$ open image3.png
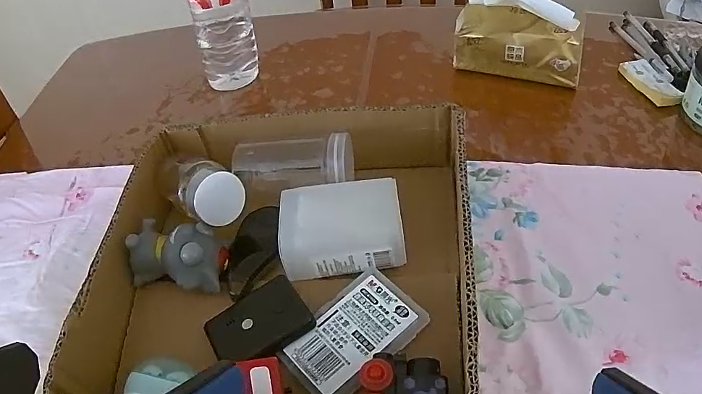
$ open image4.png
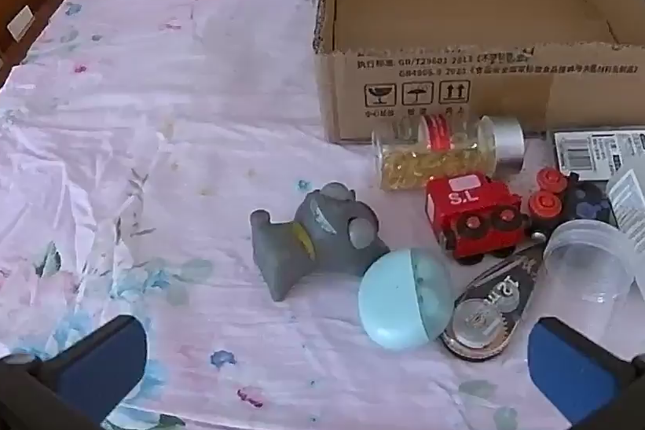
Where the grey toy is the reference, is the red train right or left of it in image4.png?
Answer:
Right
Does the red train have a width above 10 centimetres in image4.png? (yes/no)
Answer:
No
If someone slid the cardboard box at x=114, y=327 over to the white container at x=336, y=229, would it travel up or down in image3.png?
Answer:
Up
